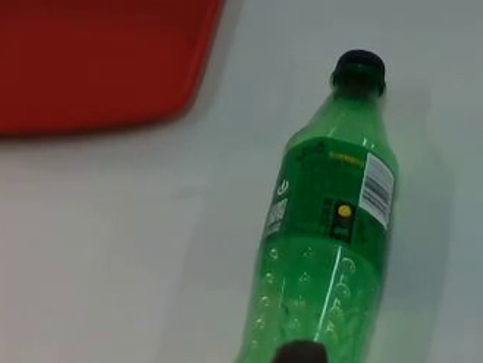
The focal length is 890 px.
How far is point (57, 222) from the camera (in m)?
0.495
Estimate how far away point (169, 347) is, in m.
0.441
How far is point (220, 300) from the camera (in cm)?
45.7
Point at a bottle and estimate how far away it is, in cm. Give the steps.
Position in the image: (322, 249)
Opposite edges: (260, 244), (382, 275)
Size in pixels = sqrt((382 - 260)^2 + (275 - 244)^2) = 126 px
Physical size: about 5.9 cm
Distance = focal length * physical size / size in pixels = 890 * 5.9 / 126 = 41.7 cm
